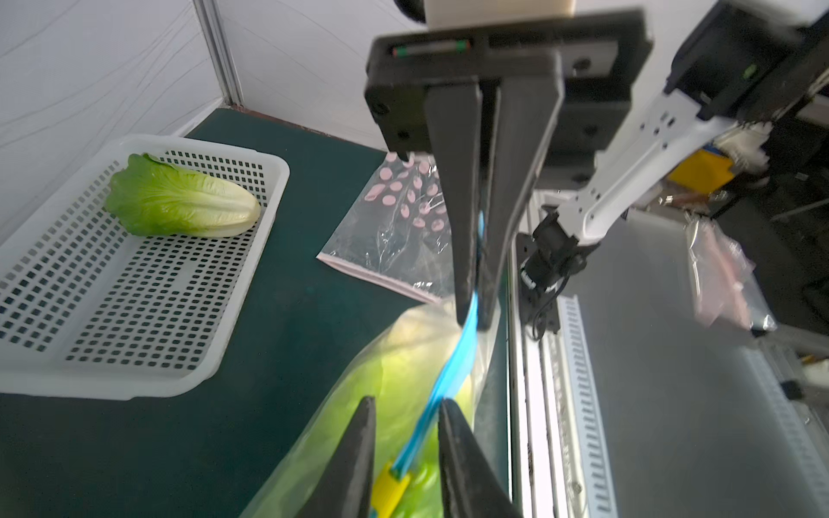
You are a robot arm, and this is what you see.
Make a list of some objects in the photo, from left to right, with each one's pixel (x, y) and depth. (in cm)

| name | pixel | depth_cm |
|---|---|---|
| white plastic basket | [90, 307] | 39.4 |
| green lettuce | [149, 197] | 40.3 |
| clear plastic produce bag | [395, 236] | 55.2 |
| clear plastic produce bag | [724, 284] | 63.7 |

